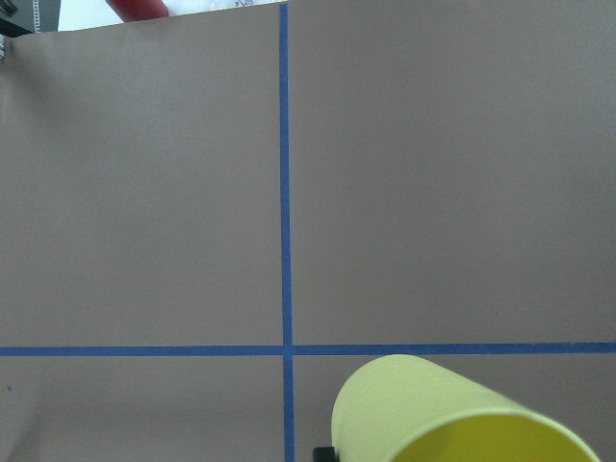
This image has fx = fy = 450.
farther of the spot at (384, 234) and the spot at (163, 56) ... the spot at (163, 56)
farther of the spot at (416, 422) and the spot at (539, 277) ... the spot at (539, 277)
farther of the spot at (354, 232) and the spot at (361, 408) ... the spot at (354, 232)
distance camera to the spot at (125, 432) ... 46.3 centimeters
